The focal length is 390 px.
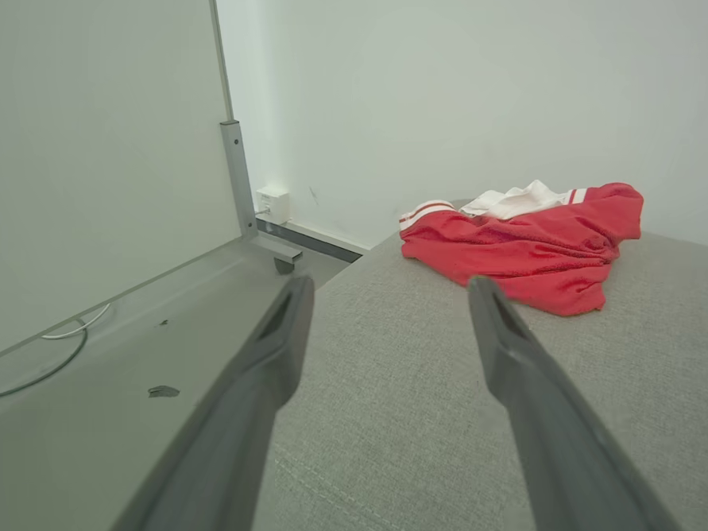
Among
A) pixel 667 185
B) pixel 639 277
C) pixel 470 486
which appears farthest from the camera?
pixel 667 185

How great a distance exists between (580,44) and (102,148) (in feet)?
2.826

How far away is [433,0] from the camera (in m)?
0.704

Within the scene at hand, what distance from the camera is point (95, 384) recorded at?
79.0cm

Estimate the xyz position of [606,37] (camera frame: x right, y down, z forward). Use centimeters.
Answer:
(39.7, -35.9, 57.1)

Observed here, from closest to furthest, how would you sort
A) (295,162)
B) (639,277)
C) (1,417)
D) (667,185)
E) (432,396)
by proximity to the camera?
(432,396) < (639,277) < (667,185) < (1,417) < (295,162)

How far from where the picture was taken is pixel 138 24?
0.737m

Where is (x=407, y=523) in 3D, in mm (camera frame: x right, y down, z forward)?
(30, 146, 208)

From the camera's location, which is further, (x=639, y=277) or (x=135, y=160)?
(x=135, y=160)

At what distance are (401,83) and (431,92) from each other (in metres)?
0.072

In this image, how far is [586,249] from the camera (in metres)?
0.347

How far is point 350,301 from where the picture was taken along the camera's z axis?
0.379 meters

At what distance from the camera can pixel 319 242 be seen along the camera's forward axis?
1107 millimetres

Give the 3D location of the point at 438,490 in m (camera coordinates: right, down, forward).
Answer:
(0.050, 0.135, 0.220)

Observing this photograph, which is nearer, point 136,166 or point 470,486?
point 470,486

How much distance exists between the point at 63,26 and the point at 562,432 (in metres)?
0.895

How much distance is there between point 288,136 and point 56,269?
1.982 feet

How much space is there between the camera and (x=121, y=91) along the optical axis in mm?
742

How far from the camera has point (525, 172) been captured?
719 mm

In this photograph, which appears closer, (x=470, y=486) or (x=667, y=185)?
(x=470, y=486)

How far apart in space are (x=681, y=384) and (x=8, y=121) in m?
0.929

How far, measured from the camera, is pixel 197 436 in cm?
6.3

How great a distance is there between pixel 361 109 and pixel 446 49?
9.02 inches
